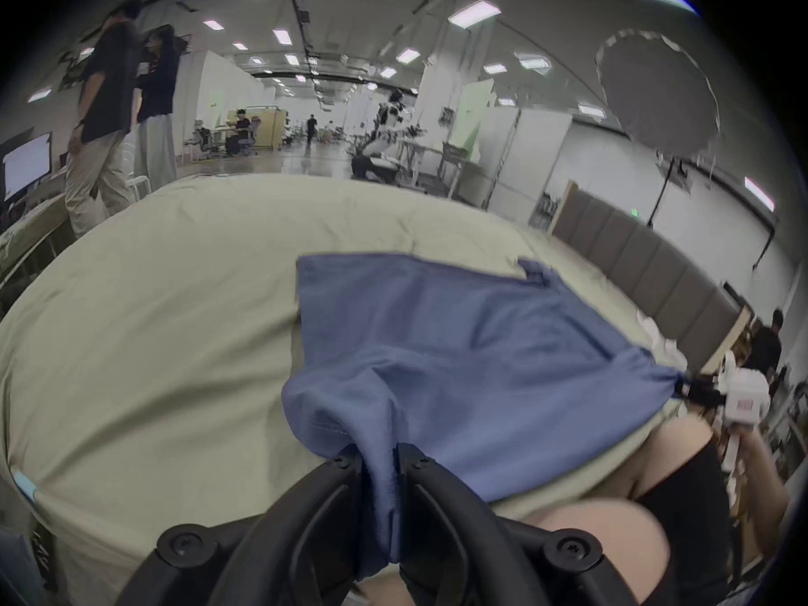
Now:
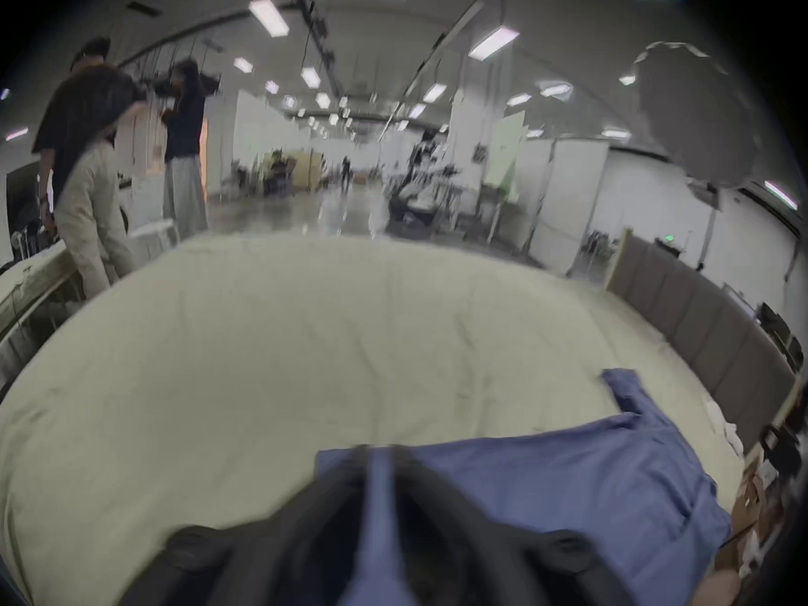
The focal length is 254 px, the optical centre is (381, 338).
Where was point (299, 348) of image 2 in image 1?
[284, 223]
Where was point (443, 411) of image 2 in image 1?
[381, 250]
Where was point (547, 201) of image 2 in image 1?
[507, 163]
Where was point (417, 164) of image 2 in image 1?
[382, 123]
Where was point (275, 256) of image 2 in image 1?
[256, 185]
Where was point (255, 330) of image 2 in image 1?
[251, 217]
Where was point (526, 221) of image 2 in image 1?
[485, 181]
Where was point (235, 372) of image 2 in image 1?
[240, 233]
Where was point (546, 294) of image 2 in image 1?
[481, 221]
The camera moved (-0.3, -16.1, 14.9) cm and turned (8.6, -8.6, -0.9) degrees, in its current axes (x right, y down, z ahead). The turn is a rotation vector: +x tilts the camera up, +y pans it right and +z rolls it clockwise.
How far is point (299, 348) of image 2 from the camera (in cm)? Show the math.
Match in image 1: (284, 223)
Lens distortion: too large to triangulate
Depth ≈ 31.9 cm
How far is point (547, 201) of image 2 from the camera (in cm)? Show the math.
Match in image 1: (507, 163)
Lens distortion: too large to triangulate
Depth ≈ 248.9 cm
